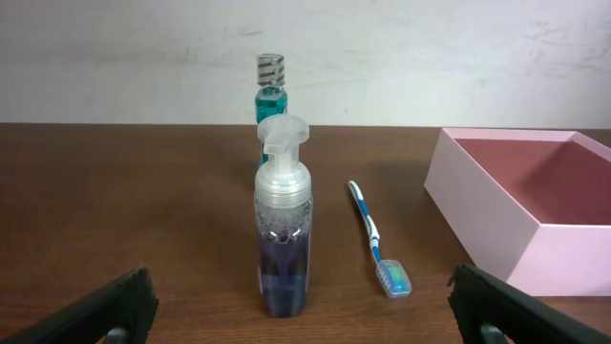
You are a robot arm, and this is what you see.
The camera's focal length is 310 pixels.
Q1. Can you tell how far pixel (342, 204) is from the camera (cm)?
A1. 40.4 cm.

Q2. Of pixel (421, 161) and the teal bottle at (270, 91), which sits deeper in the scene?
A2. Pixel (421, 161).

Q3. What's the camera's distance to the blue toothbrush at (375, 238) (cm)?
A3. 34.2 cm.

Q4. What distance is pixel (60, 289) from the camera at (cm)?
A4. 28.2 cm.

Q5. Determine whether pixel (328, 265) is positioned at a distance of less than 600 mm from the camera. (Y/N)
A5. Y.

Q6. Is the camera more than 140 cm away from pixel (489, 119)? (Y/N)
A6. N.

